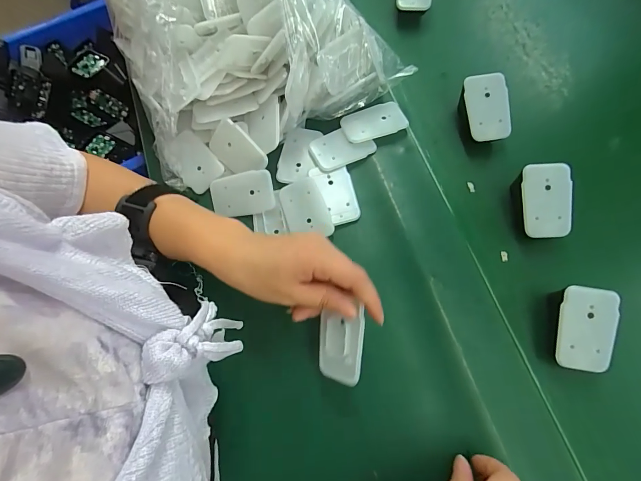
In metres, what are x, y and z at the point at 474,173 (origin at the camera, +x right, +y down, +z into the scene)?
(0.166, -0.072, 0.370)

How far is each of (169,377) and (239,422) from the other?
0.585 feet

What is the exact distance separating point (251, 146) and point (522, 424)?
37.1 cm

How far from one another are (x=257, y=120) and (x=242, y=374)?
26.9cm

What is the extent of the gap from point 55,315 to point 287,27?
299 millimetres

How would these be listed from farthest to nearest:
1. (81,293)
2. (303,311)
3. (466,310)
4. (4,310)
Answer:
(466,310)
(303,311)
(81,293)
(4,310)

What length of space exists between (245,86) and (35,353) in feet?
1.011

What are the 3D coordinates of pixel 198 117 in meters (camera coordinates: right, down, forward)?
(-0.133, -0.133, 0.374)

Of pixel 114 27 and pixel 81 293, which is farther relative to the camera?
pixel 114 27

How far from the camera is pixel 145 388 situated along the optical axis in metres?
0.193

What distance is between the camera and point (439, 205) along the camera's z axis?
1.188 ft

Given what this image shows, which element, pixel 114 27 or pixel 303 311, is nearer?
pixel 303 311

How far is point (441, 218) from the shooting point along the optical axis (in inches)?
14.12

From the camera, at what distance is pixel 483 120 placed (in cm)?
35.4

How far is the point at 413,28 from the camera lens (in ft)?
1.389

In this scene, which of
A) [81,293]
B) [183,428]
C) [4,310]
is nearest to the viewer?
[4,310]

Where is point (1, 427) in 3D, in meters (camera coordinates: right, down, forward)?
(-0.130, 0.076, 0.140)

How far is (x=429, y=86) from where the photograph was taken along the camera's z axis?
402 millimetres

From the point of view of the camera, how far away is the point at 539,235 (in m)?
0.326

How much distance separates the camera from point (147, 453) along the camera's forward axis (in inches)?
6.64

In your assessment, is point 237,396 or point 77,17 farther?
point 77,17

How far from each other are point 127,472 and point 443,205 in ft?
1.086

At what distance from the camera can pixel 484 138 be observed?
35.9 cm
